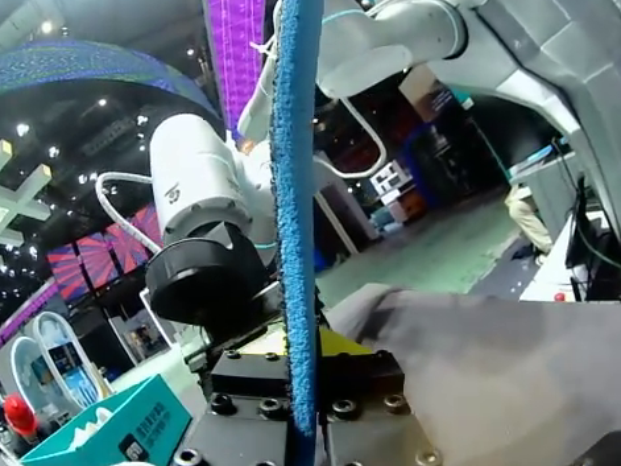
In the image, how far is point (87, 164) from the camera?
15.320 feet

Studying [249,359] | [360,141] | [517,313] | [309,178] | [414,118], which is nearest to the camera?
[309,178]

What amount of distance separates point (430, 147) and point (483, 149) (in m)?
1.236

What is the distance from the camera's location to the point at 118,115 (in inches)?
163.71

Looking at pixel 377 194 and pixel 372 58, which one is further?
pixel 377 194

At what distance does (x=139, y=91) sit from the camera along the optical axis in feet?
12.712

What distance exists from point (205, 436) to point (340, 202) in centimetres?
662.0

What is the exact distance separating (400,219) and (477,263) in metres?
3.878

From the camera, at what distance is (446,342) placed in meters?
0.337

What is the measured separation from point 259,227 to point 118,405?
646 millimetres

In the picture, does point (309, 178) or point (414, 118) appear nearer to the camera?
point (309, 178)

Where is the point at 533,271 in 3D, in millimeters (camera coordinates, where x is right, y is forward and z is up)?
(1460, 1394, -266)

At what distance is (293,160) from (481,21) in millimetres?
499

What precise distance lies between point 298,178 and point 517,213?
188.6 cm

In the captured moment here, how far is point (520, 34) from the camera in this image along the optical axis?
0.257 meters

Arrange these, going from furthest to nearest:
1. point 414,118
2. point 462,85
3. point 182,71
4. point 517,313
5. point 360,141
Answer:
point 360,141
point 414,118
point 182,71
point 462,85
point 517,313

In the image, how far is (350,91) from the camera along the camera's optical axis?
1.165ft

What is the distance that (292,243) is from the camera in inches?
2.55

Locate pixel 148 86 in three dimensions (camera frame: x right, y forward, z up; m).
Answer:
(-2.914, 3.851, 2.563)

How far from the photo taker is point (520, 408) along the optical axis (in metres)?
0.154

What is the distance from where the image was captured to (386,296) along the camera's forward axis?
0.679 meters

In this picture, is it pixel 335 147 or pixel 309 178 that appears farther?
pixel 335 147

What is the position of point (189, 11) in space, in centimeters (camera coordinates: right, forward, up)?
(-215.5, 335.1, 380.1)
